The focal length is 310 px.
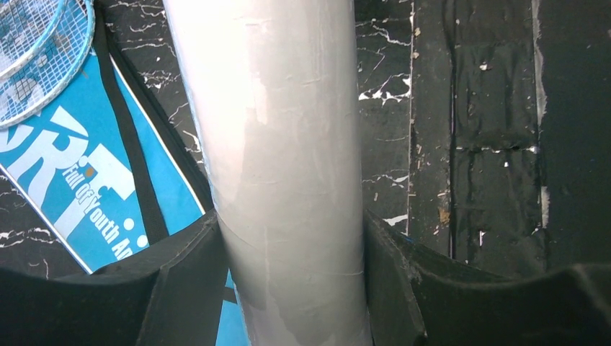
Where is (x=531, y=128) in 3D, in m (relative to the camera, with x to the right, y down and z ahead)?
(0.191, -0.039, 0.254)

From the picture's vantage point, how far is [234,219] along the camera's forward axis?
4.00 inches

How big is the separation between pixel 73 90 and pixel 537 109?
494 mm

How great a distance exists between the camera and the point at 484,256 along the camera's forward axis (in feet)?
0.803

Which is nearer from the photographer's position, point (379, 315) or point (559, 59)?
point (379, 315)

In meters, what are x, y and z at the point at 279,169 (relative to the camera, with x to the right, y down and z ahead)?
(-0.006, -0.002, 0.092)

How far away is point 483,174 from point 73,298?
0.284 metres

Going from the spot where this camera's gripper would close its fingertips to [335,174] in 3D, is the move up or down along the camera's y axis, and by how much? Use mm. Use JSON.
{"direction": "up", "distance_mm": 18}

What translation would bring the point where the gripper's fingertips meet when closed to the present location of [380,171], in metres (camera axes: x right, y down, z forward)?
(0.074, -0.022, 0.127)

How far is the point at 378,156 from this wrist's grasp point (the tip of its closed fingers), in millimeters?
154

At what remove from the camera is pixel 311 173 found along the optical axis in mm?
94

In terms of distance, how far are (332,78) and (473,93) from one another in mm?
239

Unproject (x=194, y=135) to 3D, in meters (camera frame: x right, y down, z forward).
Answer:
(-0.113, -0.045, 0.336)

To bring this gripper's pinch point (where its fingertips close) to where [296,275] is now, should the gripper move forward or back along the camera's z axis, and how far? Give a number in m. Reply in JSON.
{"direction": "back", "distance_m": 0.046}

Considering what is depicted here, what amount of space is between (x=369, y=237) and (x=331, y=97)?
0.057 meters

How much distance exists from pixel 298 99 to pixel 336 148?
0.064 ft

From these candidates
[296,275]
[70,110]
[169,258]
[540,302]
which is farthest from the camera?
[70,110]

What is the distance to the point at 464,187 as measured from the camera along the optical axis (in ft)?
0.855

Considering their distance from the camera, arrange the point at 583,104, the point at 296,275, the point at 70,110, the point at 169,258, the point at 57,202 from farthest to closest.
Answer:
the point at 70,110, the point at 57,202, the point at 583,104, the point at 296,275, the point at 169,258

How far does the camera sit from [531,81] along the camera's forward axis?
26.1cm

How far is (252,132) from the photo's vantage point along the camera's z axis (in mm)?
89

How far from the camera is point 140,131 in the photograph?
1.123 feet

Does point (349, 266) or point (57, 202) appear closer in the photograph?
point (349, 266)

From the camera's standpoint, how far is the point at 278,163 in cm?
9.2

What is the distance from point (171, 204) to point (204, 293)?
22.7 cm

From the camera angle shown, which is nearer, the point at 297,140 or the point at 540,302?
the point at 540,302

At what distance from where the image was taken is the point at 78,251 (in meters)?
0.319
